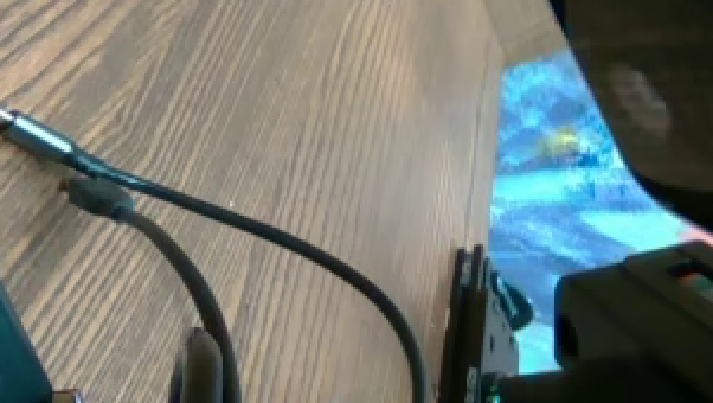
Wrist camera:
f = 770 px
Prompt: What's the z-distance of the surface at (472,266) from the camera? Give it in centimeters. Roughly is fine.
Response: Depth: 61 cm.

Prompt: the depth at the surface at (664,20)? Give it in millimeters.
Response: Approximately 86 mm.

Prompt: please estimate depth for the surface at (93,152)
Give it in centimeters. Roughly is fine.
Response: About 26 cm from the camera.

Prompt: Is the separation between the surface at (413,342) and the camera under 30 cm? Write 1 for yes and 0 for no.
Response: 0

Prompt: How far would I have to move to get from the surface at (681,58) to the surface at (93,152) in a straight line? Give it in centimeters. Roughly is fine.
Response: Approximately 22 cm.

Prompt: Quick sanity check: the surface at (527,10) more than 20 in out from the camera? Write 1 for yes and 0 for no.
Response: 1

